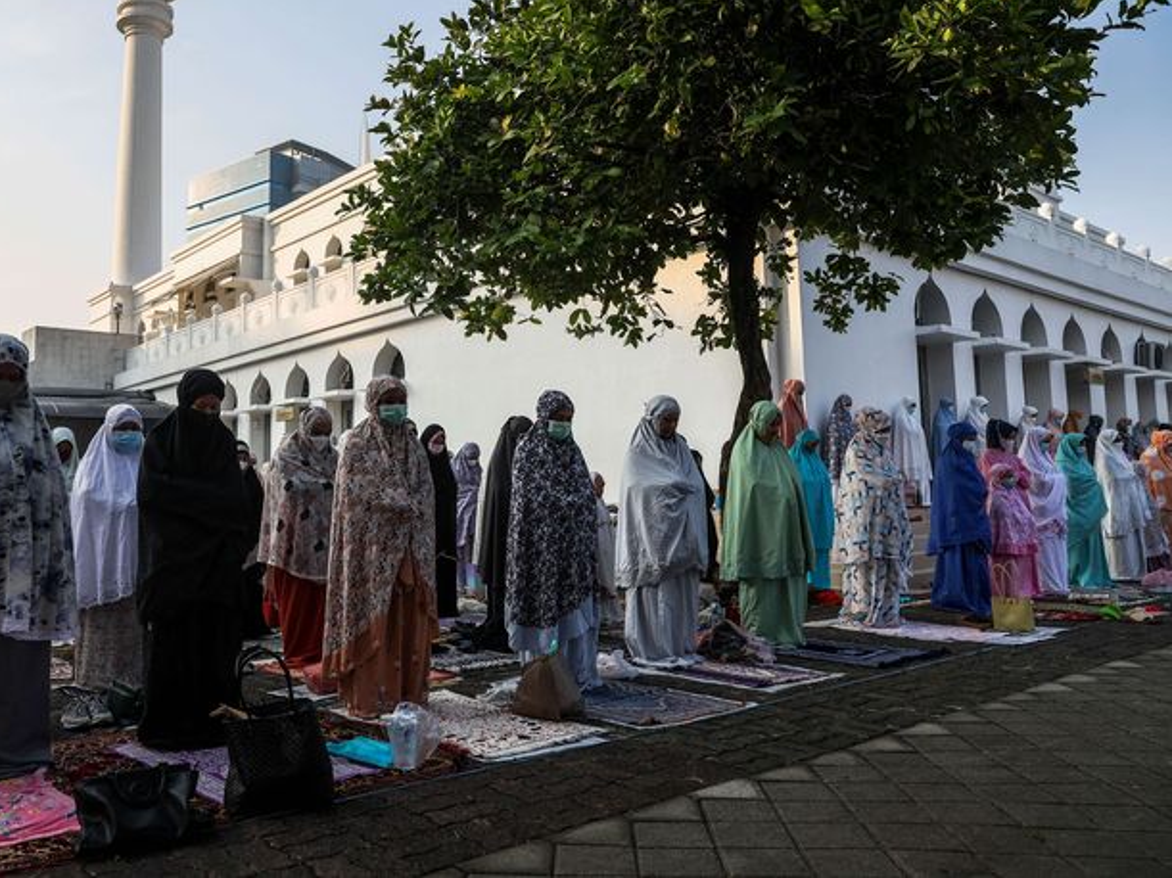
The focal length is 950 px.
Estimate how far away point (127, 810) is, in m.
2.95
